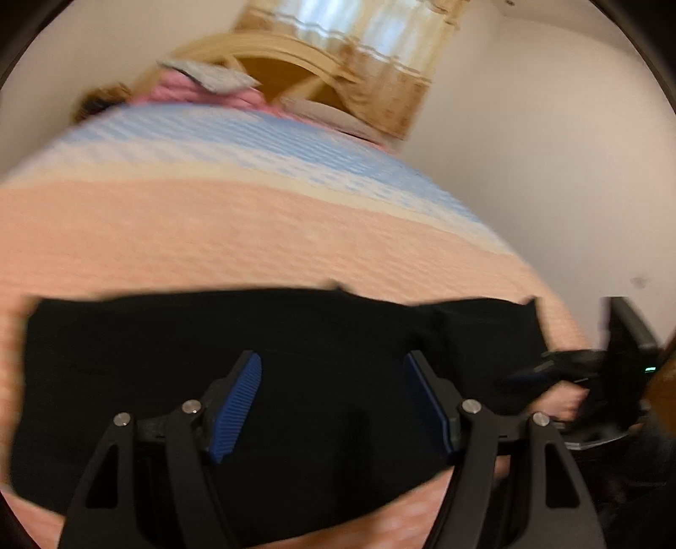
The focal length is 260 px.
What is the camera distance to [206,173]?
0.351 metres

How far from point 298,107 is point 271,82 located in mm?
299

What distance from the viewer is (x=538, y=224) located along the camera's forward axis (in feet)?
3.789

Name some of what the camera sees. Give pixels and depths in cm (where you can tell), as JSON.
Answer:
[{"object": "wooden headboard", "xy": [292, 55]}, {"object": "black pants", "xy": [271, 359], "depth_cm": 15.3}, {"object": "dotted bedspread", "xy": [237, 237], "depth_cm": 25.7}, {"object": "wide bed", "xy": [254, 220], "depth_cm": 29.3}]

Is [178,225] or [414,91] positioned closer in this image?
[178,225]

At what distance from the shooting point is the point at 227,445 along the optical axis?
0.069 meters

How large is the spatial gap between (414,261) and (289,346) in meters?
0.262

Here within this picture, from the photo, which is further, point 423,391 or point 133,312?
point 133,312

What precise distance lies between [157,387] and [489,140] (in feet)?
6.946

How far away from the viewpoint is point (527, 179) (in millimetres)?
1187

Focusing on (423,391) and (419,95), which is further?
(419,95)

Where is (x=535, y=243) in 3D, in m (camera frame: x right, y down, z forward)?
(1.218, -0.267, 1.180)

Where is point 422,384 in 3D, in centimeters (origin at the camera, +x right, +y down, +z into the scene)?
(3.6, 3.7, 9.2)

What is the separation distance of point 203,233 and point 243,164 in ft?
0.857

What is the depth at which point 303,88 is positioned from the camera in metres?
1.308

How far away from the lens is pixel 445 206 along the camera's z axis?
30.64 inches

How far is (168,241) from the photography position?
0.692 feet

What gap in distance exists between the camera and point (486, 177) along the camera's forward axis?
1.464m
